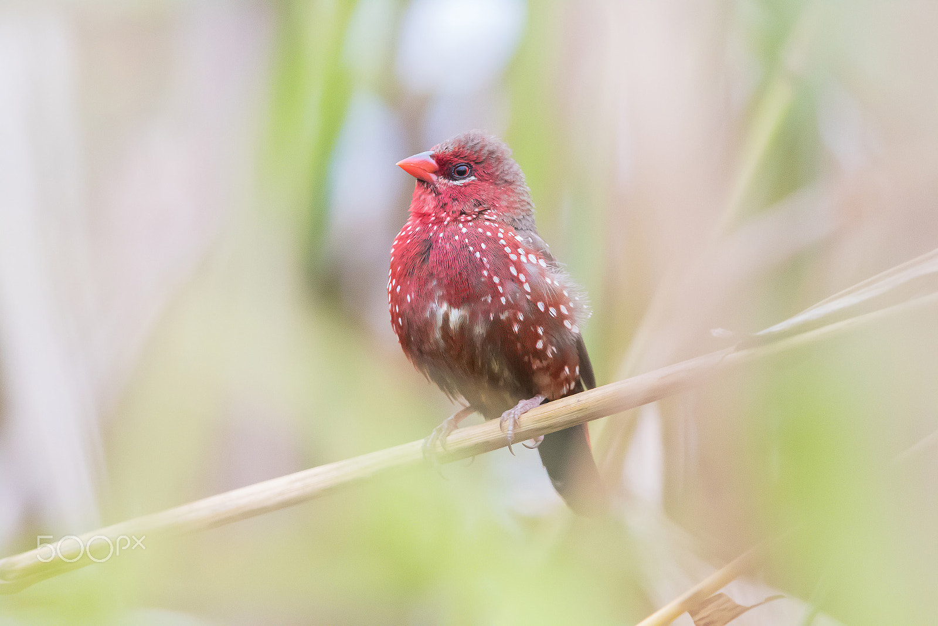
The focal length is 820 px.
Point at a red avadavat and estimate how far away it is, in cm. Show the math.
Location: (492, 302)
Endpoints: (432, 150), (576, 511)
Span in pixels = √((576 − 432)² + (511 − 150)²) = 389 px
Actual span ≈ 8.6 cm
Distance = focal length × actual span / span in pixels = 820 × 8.6 / 389 = 18.1 cm
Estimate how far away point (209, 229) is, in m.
0.204
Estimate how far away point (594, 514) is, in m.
0.187
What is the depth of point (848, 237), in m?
0.185
